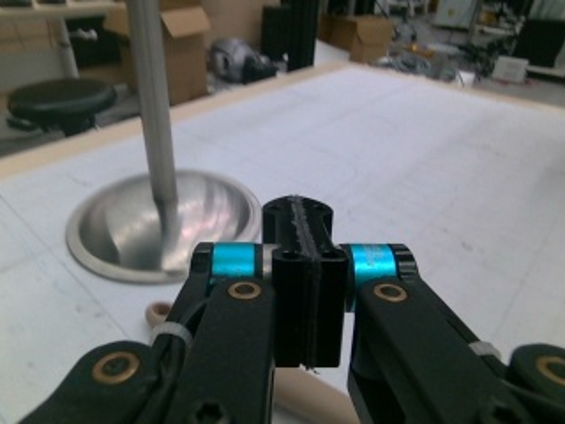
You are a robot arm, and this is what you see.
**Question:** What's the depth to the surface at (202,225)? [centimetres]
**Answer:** approx. 28.4 centimetres

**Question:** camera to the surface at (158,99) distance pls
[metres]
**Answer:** approx. 0.245 metres

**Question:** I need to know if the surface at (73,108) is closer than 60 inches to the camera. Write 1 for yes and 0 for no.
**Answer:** 1

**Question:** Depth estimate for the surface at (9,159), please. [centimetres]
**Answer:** approx. 36.4 centimetres

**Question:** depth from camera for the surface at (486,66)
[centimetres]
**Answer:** approx. 332.6 centimetres

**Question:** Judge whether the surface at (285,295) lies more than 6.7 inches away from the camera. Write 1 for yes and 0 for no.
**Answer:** 0

